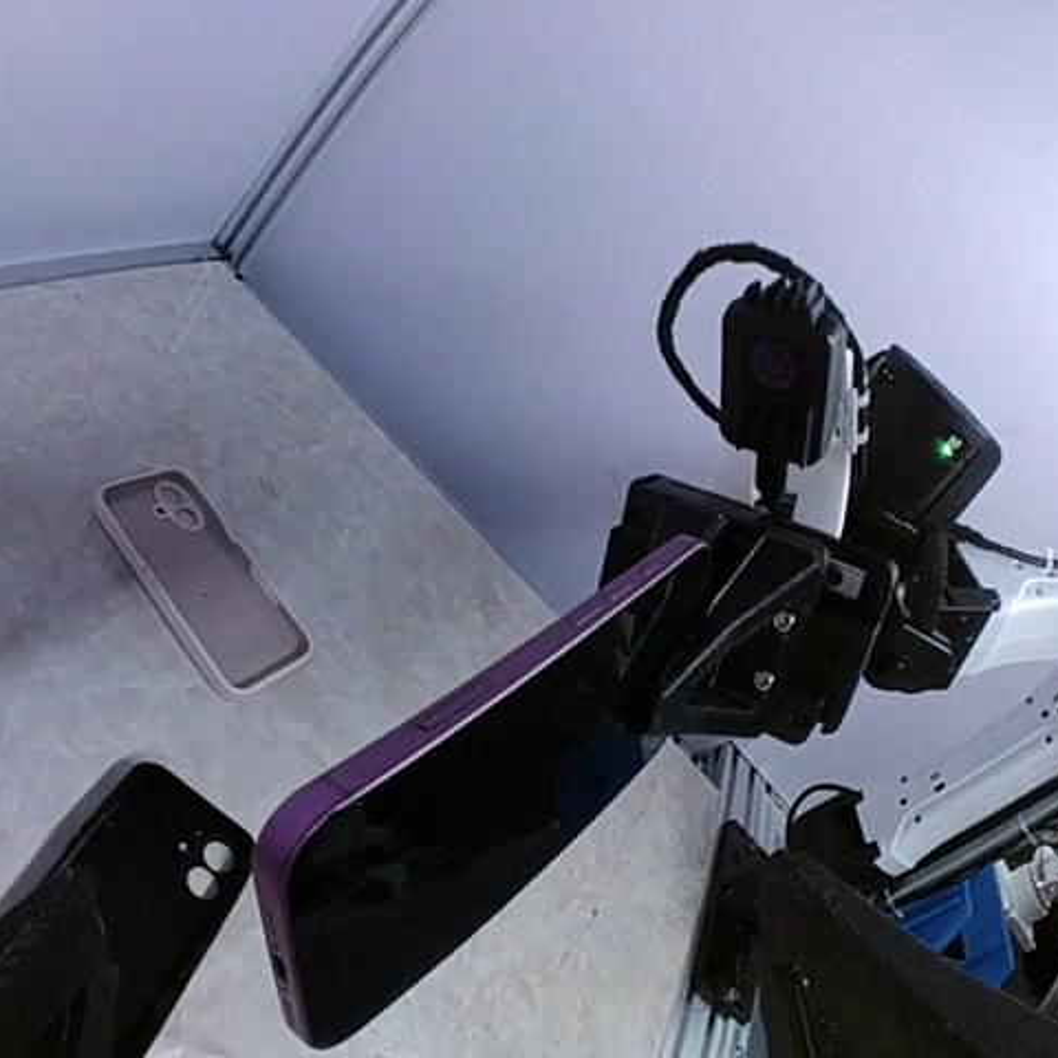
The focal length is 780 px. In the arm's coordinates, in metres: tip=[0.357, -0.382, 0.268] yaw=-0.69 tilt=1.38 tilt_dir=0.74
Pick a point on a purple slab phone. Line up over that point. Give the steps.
Purple slab phone: pixel (386, 860)
Where the gripper would land: (299, 977)
Gap right in the picture ~ 0.007 m
Gap up in the picture ~ 0.019 m
Picture right, in the arm's axes = (cos(yaw), sin(yaw)) = (cos(-0.69), sin(-0.69)) = (0.771, -0.637)
Picture up, in the arm's axes = (-sin(yaw), cos(yaw)) = (0.637, 0.771)
Move = gap right * picture right + gap up * picture up = 0.007 * (0.771, -0.637) + 0.019 * (0.637, 0.771) = (0.017, 0.010) m
Goal = tip + move = (0.357, -0.382) + (0.017, 0.010) = (0.374, -0.372) m
Length of the move = sqrt(0.017**2 + 0.010**2) = 0.01972 m
Already lined up (within 0.02 m)? 0.01972 < 0.02, so yes
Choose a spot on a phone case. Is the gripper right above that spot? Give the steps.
Phone case: pixel (239, 633)
Where the gripper would land: (299, 977)
Gap right in the picture ~ 0.049 m (as if seen from straight overhead; perspective puts the point's pixel left of the landing spot)
Gap up in the picture ~ 0.262 m
Picture right, in the arm's axes = (cos(yaw), sin(yaw)) = (cos(-0.69), sin(-0.69)) = (0.771, -0.637)
Picture up, in the arm's axes = (-sin(yaw), cos(yaw)) = (0.637, 0.771)
Move = gap right * picture right + gap up * picture up = 0.049 * (0.771, -0.637) + 0.262 * (0.637, 0.771) = (0.205, 0.171) m
Goal = tip + move = (0.357, -0.382) + (0.205, 0.171) = (0.562, -0.211) m
Length of the move = sqrt(0.205**2 + 0.171**2) = 0.267 m
Lined up (within 0.02 m)? 0.267 >= 0.02, so no
